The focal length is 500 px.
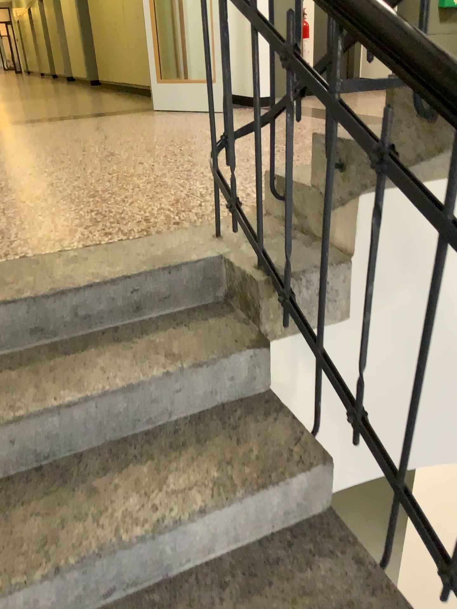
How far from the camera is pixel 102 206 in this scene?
82.2 inches

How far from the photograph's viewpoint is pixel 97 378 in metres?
1.23

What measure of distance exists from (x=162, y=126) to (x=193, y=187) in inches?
82.6

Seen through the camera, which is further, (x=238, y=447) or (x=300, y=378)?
(x=300, y=378)

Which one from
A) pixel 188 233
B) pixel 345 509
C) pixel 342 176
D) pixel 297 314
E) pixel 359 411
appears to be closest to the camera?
pixel 359 411

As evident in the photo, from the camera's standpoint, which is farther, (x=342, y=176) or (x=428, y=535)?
(x=342, y=176)

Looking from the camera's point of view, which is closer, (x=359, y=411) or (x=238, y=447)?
(x=359, y=411)

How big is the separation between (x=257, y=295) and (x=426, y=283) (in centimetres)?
58

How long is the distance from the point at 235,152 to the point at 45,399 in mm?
1415

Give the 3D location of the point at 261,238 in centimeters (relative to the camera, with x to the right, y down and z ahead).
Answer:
(11, -19, 162)

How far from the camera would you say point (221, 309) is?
1.52 meters

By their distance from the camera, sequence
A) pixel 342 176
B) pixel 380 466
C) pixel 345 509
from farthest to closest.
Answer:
pixel 345 509 → pixel 342 176 → pixel 380 466

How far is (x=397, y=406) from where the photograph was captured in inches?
69.8

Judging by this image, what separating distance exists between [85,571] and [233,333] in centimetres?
67

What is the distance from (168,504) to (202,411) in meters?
0.30

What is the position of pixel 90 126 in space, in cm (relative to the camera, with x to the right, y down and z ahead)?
(-119, -149, 439)

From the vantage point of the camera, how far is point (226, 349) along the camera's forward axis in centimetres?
134

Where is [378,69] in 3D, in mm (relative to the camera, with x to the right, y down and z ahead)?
(327, -495, 1092)

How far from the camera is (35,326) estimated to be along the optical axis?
4.44ft

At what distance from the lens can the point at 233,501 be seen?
1078mm

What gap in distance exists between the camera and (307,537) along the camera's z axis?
1.15 meters

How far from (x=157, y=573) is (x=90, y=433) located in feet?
1.14

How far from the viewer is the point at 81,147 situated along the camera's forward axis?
346cm
